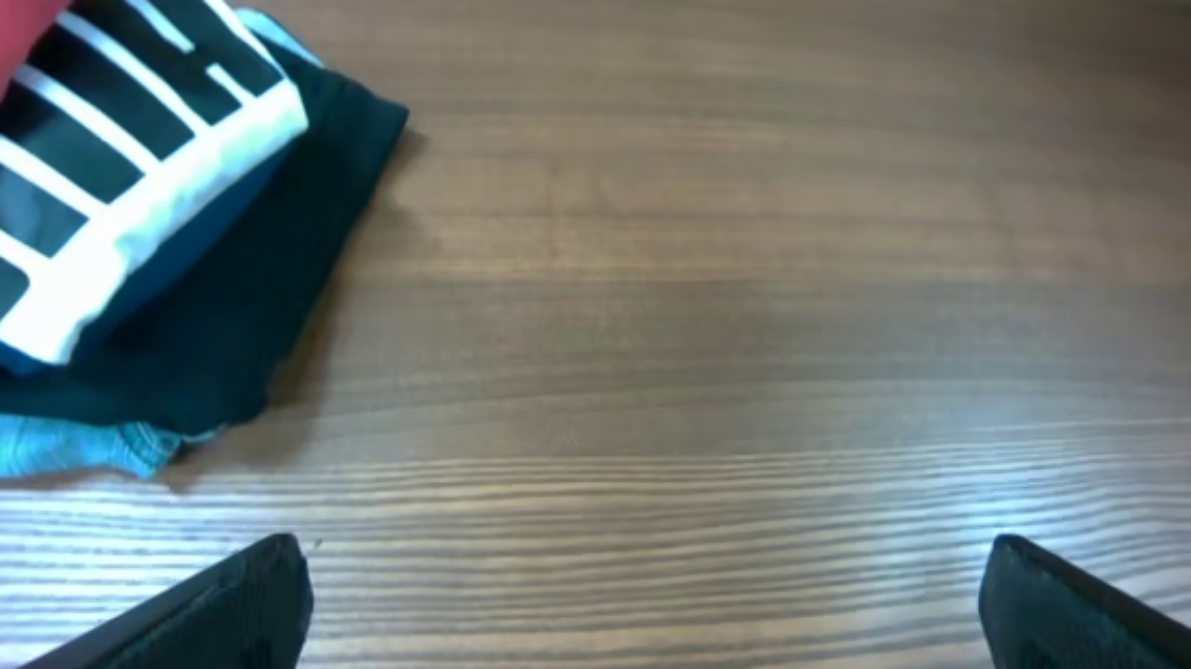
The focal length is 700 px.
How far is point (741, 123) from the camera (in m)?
0.559
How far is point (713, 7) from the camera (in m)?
0.622
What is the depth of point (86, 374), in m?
0.304
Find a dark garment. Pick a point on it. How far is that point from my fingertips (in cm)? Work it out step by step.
Where the fingertips would meet: at (644, 570), depth ≈ 9.5 cm
Dark garment: at (174, 374), depth ≈ 31.7 cm
Ahead = object depth − fingertip depth = 31.7 − 9.5 = 22.2 cm
Right of the fingertips ≈ -21.8 cm
Down from the fingertips ≈ -1.1 cm
Total distance = √(ahead² + right² + down²) = √(22.2² + (-21.8)² + (-1.1)²) = 31.1 cm
